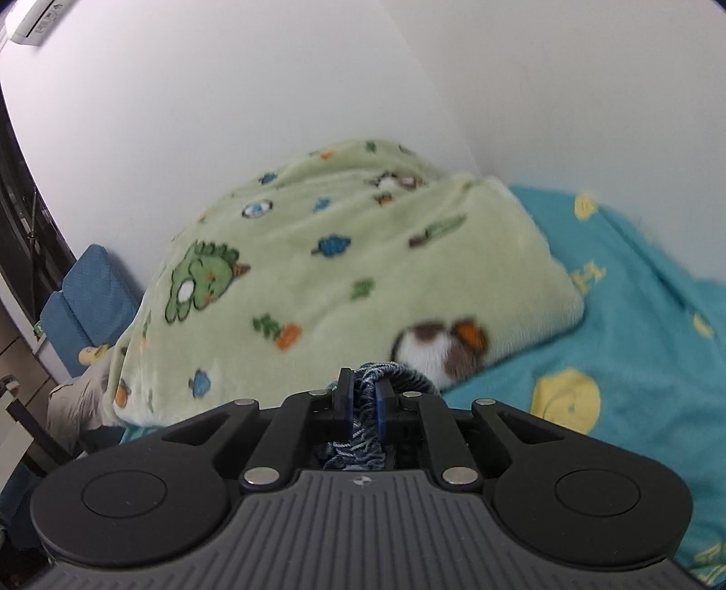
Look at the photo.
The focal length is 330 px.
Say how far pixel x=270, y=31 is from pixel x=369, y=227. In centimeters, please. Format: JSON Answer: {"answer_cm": 77.1}
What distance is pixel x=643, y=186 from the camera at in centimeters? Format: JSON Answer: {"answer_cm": 28.0}
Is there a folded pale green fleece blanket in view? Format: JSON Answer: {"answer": true}
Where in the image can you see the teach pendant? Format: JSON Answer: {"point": null}
